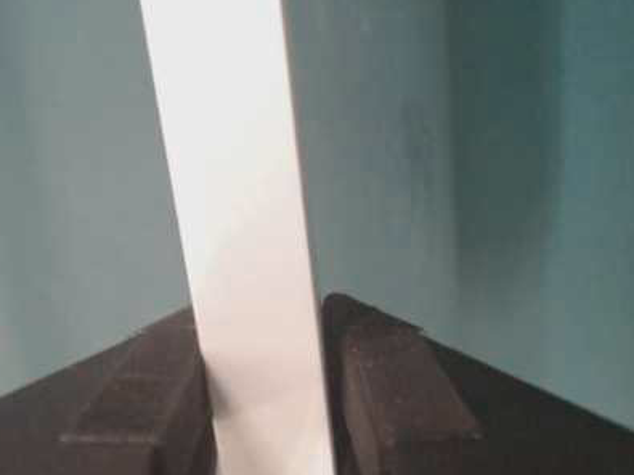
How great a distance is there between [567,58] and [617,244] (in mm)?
64

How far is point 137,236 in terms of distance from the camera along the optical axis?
334mm

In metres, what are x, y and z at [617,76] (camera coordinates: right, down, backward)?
(0.090, -0.048, -0.317)

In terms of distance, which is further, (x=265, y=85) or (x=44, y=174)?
(x=44, y=174)

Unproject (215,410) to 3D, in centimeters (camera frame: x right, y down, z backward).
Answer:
(-1.3, 2.2, -13.0)

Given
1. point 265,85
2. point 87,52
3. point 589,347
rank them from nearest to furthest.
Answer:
point 265,85, point 87,52, point 589,347

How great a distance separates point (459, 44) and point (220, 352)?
206 mm

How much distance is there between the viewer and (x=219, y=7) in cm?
11.3

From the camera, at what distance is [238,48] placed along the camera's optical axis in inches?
4.51

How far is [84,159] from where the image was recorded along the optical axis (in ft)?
1.06

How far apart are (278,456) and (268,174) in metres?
0.04

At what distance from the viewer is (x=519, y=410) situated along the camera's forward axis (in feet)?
0.33

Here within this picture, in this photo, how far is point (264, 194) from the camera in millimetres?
120

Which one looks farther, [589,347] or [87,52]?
[589,347]

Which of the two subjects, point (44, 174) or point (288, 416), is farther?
point (44, 174)

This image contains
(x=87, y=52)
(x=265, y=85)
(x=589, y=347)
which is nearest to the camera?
(x=265, y=85)

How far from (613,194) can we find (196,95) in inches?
9.44

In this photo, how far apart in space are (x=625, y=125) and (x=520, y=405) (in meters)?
0.24

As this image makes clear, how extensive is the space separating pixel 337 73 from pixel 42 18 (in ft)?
0.29

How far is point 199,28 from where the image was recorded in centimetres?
11.4

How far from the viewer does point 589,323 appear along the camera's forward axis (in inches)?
13.76

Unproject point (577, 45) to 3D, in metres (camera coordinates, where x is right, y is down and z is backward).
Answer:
(0.077, -0.057, -0.314)

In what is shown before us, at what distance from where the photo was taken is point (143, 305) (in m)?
0.34
